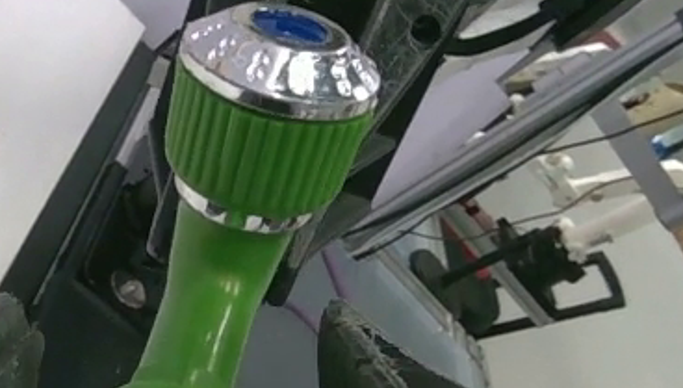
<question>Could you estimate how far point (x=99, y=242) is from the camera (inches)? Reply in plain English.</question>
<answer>Point (x=99, y=242) appears at a camera distance of 20.7 inches.</answer>
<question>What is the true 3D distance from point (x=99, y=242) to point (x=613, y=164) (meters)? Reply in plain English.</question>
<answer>Point (x=99, y=242) and point (x=613, y=164) are 1.133 meters apart.</answer>
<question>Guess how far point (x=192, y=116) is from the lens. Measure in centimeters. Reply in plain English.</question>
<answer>Along the camera's viewing axis, point (x=192, y=116) is 14.7 centimeters out.</answer>
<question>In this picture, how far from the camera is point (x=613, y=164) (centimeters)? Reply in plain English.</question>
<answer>The depth of point (x=613, y=164) is 147.2 centimeters.</answer>
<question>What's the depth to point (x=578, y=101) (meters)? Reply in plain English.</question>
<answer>Seen from the camera, point (x=578, y=101) lies at a depth of 0.859 meters.</answer>
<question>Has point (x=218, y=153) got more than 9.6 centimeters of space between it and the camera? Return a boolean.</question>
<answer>true</answer>
